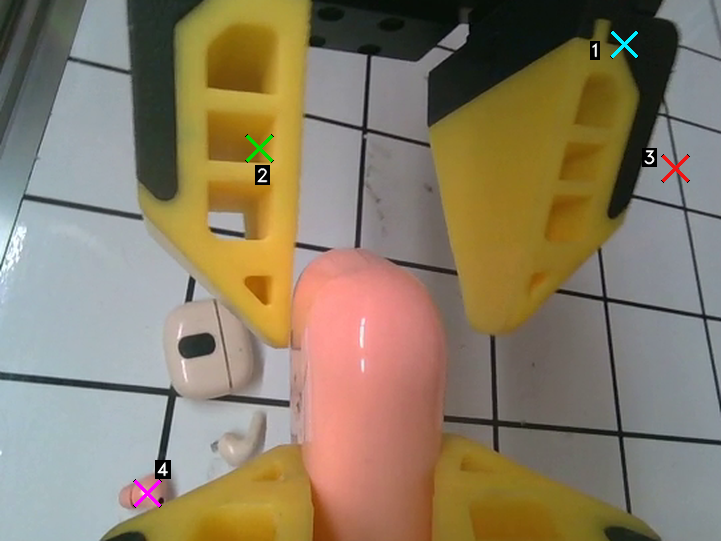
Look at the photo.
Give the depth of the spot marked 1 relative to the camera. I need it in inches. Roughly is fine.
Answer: 4
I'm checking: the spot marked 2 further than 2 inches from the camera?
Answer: yes
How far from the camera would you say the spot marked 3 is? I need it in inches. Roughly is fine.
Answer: 19
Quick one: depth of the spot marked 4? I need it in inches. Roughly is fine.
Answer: 10
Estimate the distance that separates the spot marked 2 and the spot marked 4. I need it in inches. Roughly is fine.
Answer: 9
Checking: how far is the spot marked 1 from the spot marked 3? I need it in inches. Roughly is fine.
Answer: 18
